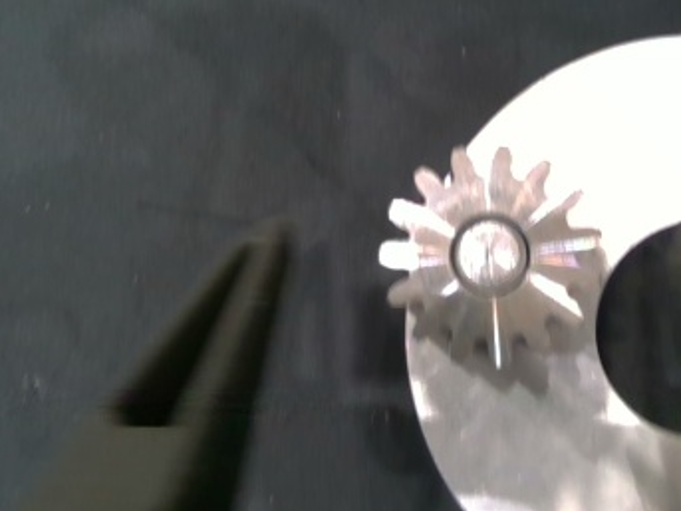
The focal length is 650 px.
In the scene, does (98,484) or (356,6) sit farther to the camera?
(356,6)

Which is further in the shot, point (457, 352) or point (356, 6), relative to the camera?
point (356, 6)

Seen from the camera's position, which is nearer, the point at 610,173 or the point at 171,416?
the point at 171,416

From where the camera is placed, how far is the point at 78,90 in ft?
0.56

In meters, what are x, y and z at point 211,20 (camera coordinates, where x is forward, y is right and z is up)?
(0.166, -0.031, 0.058)

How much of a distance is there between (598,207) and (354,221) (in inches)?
2.27

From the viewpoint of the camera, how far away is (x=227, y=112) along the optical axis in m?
0.16

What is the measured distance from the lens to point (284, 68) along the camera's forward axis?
0.16 meters

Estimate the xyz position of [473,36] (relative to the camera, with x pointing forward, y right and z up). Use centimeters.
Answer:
(15.6, 3.3, 5.4)

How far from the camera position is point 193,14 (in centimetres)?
16.7

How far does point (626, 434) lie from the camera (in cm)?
13.9

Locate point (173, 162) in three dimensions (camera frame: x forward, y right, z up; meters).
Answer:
(0.165, -0.040, 0.023)

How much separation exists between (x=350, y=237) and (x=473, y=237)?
0.05 m

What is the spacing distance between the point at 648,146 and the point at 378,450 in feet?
0.31

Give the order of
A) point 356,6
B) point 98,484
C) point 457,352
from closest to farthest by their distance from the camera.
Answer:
point 98,484 → point 457,352 → point 356,6

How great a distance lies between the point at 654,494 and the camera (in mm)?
138

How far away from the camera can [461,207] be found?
113 millimetres

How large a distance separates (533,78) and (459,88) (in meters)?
0.02

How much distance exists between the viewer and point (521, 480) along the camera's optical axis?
0.14m

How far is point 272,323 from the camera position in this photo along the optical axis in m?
0.11

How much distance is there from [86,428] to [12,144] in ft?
0.38

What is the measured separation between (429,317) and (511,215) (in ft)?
0.08

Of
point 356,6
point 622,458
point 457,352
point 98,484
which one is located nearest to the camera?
point 98,484
